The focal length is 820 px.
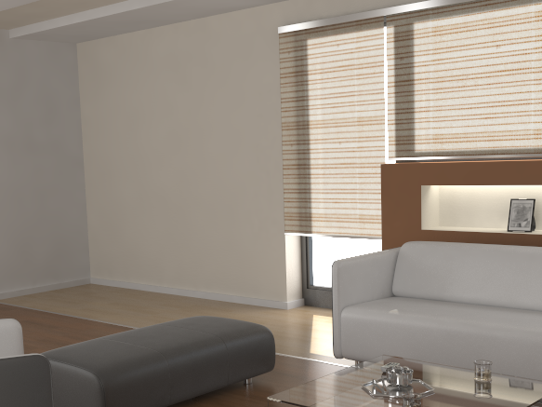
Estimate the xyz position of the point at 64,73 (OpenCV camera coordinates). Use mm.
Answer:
(-2117, -1335, 8417)

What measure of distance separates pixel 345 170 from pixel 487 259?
5.51 feet

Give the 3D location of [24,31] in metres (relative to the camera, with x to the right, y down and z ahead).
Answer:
(-2.33, -1.63, 7.75)

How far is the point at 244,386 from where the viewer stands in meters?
4.68

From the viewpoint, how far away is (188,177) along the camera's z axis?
7.61 metres

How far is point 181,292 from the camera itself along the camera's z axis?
305 inches

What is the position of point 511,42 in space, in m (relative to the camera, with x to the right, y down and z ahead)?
(1.55, -1.03, 5.57)

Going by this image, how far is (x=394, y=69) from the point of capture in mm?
6129

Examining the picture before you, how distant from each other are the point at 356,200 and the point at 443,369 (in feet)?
8.77

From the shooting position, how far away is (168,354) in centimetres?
417

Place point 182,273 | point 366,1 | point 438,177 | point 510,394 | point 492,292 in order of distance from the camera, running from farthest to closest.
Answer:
point 182,273 > point 366,1 > point 438,177 > point 492,292 > point 510,394

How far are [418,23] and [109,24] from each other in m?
2.90

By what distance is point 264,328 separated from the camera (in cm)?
477

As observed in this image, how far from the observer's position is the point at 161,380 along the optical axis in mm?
4083

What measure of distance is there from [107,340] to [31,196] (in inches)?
161

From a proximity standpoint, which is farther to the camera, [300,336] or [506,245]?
[300,336]

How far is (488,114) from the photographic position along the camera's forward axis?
5.69 m

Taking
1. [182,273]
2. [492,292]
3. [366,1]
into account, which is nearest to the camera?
[492,292]

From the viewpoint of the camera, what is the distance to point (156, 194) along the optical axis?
7911 millimetres

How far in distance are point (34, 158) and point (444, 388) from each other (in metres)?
5.68

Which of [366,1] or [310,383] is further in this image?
[366,1]

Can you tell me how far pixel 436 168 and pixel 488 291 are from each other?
1.17 m
